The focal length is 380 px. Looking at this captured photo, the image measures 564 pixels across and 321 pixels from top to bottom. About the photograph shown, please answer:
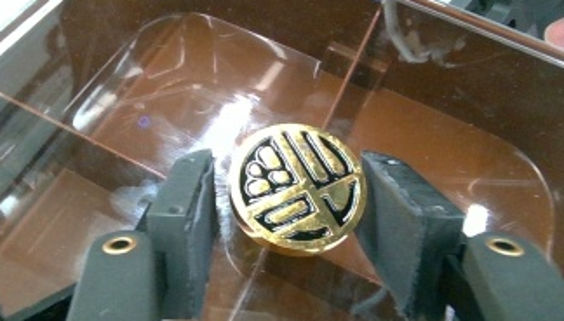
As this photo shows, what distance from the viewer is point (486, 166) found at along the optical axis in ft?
0.676

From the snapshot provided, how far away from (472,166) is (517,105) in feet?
0.118

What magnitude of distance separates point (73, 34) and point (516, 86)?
8.24 inches

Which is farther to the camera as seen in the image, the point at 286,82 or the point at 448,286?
the point at 286,82

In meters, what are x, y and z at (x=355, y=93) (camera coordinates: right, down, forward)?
(0.041, -0.038, 0.216)

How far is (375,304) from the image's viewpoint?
0.163m

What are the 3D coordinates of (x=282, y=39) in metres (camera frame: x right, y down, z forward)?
(0.000, -0.071, 0.222)

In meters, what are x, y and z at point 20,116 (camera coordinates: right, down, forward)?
(-0.105, -0.018, 0.144)

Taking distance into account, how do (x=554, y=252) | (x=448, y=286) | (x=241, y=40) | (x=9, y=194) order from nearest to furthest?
(x=448, y=286)
(x=9, y=194)
(x=554, y=252)
(x=241, y=40)

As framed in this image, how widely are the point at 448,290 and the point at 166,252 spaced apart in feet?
0.183

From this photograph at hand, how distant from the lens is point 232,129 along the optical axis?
0.196 m

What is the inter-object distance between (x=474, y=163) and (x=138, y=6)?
200mm

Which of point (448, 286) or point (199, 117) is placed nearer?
point (448, 286)

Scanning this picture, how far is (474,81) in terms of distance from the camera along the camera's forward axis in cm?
19.4

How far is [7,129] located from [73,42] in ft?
0.166

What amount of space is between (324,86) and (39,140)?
14.8 centimetres

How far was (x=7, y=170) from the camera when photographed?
0.158 meters

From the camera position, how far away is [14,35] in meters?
0.142

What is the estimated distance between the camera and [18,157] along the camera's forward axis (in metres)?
0.160

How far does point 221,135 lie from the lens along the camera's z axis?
0.194m

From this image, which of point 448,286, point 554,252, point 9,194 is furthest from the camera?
point 554,252

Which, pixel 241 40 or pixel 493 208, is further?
pixel 241 40

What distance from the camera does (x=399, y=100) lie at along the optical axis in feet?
0.715
